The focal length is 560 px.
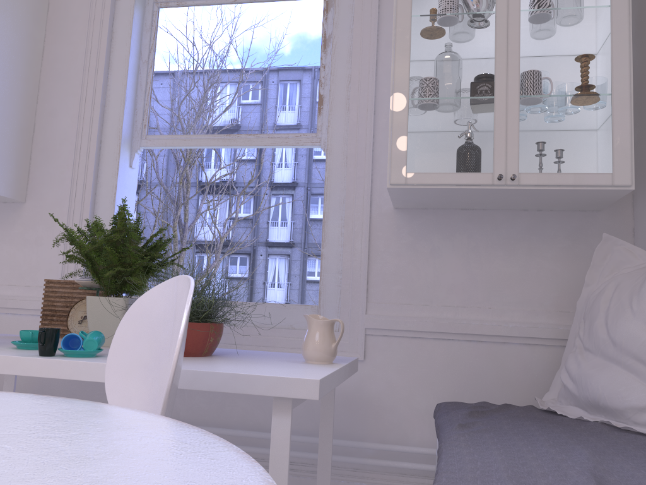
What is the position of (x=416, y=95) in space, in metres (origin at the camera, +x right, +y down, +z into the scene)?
(0.34, -0.53, 2.03)

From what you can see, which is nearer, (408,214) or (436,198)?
(436,198)

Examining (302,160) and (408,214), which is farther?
(302,160)

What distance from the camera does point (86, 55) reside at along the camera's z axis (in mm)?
2771

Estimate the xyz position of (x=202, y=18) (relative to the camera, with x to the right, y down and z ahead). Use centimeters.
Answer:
(-62, -114, 286)

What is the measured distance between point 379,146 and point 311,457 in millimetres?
1334

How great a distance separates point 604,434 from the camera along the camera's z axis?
1573 mm

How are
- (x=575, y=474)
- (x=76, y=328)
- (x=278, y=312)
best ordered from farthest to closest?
(x=278, y=312) → (x=76, y=328) → (x=575, y=474)

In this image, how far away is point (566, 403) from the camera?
6.23ft

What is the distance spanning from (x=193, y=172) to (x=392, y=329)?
445 cm

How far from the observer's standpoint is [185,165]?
4083mm

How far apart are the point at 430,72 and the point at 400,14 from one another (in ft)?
0.83

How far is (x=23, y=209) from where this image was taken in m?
2.74

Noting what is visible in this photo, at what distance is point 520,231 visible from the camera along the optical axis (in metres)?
2.29

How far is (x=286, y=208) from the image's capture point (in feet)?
19.7

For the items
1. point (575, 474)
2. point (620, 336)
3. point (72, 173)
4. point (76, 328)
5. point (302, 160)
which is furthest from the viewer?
point (302, 160)

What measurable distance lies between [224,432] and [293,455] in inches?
12.2

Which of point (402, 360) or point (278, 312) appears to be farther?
point (278, 312)

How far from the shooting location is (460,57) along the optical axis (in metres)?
2.02

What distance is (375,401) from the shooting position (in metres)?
2.31

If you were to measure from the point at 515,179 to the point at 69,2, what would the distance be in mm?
2381

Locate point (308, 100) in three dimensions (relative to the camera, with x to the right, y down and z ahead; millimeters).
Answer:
(-68, -684, 2691)

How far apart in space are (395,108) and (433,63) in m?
0.21
